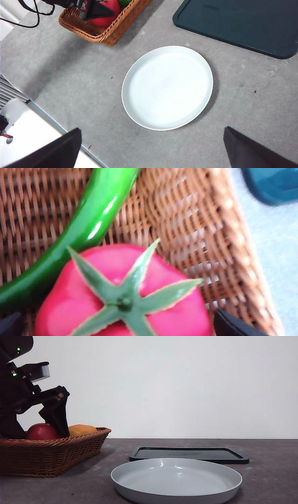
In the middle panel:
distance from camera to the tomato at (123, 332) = 10 centimetres
